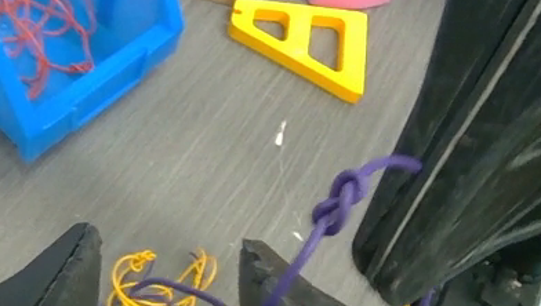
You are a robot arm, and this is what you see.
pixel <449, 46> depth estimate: 12.1 centimeters
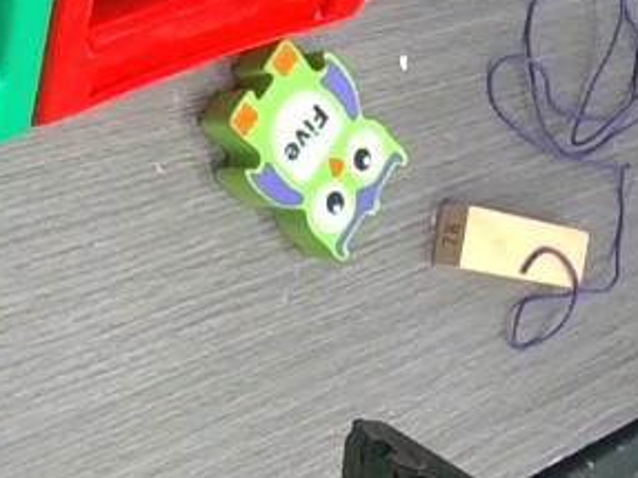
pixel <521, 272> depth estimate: 40.9 centimeters
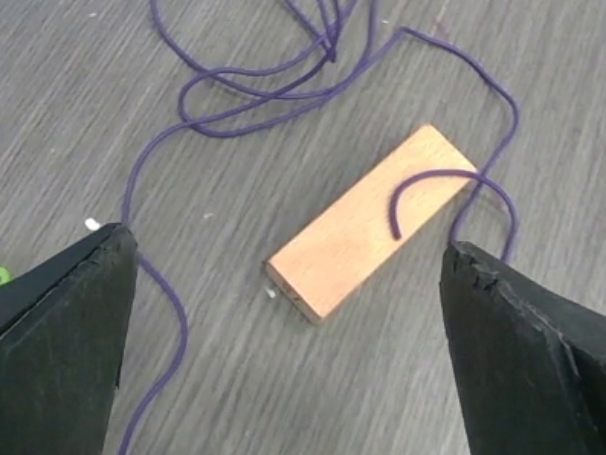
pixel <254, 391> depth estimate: 20.6 centimeters
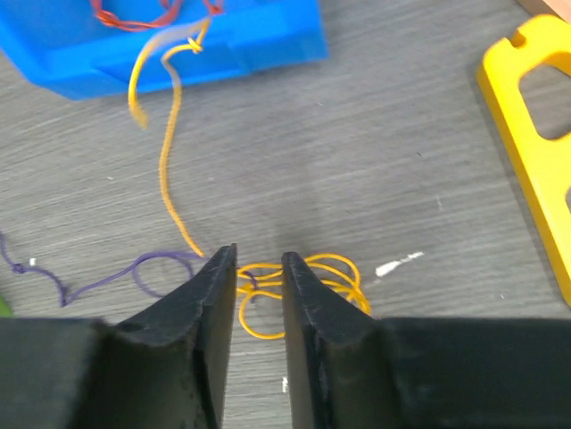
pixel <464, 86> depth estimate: 19.8 centimeters
